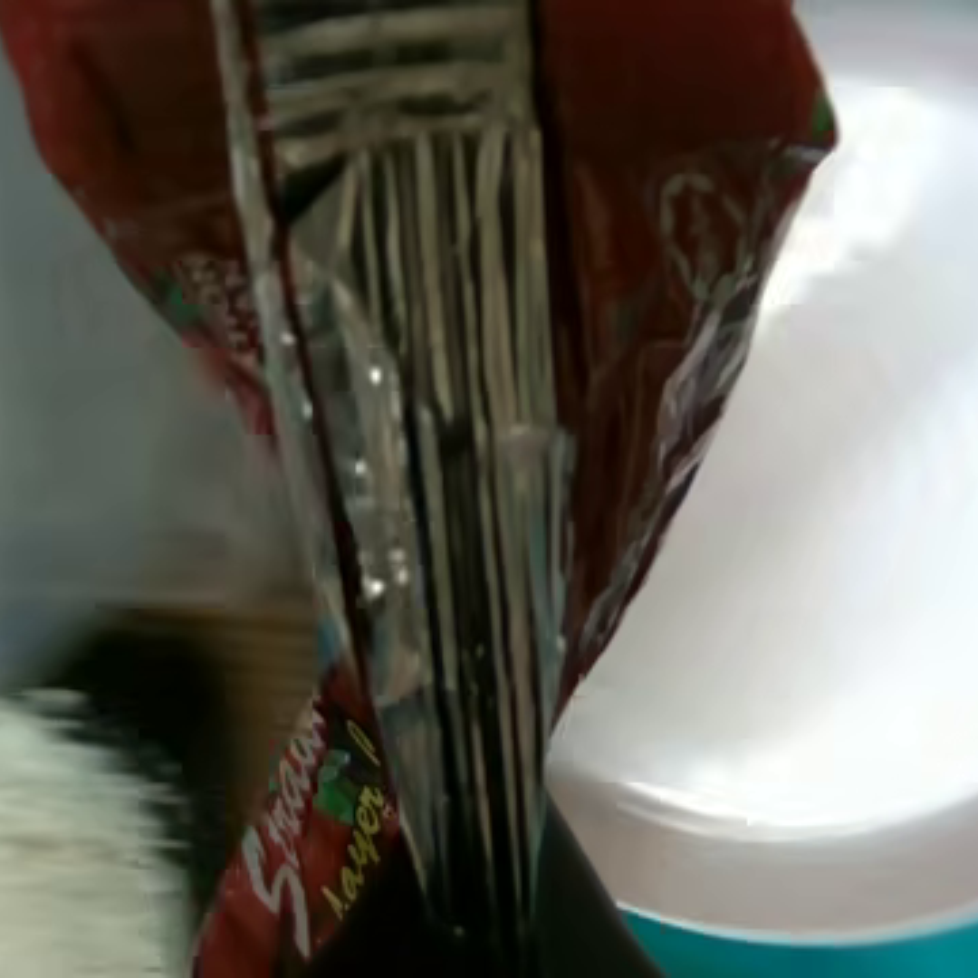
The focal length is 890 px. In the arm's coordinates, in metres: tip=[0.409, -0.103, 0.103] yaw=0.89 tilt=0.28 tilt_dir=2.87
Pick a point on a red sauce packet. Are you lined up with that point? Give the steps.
Red sauce packet: at (430, 408)
Where the gripper would land: (536, 554)
Offset right in the picture ≈ -0.002 m
Offset up in the picture ≈ 0.045 m
Picture right, in the arm's axes = (cos(yaw), sin(yaw)) = (cos(0.89), sin(0.89)) = (0.629, 0.777)
Picture up, in the arm's axes = (-sin(yaw), cos(yaw)) = (-0.777, 0.629)
Move = offset right * picture right + offset up * picture up = -0.002 * (0.629, 0.777) + 0.045 * (-0.777, 0.629) = (-0.036, 0.027) m
Goal = tip + move = (0.409, -0.103) + (-0.036, 0.027) = (0.373, -0.076) m
Length of the move = sqrt((-0.036)^2 + 0.027^2) = 0.045 m
Lined up (within 0.02 m)? 0.045 >= 0.02, so no
